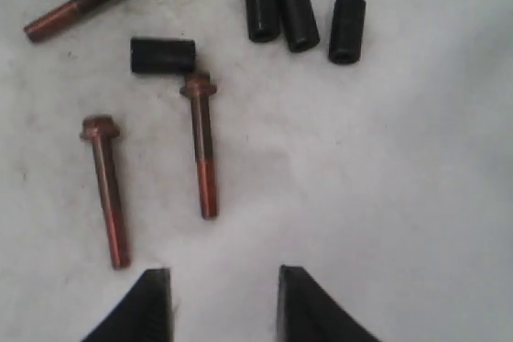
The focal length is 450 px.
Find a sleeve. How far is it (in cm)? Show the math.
Location: (163, 56)
Opposite edges: (130, 55), (195, 55)
Apparent span = 195 − 130 = 65 px
Actual span ≈ 3.3 cm
Depth = focal length × actual span ÷ apparent span = 450 × 3.3 ÷ 65 = 22.8 cm
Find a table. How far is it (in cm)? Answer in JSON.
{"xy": [402, 203], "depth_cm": 25.5}
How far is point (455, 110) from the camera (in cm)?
27.1
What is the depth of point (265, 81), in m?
0.25
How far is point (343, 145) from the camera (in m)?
0.26
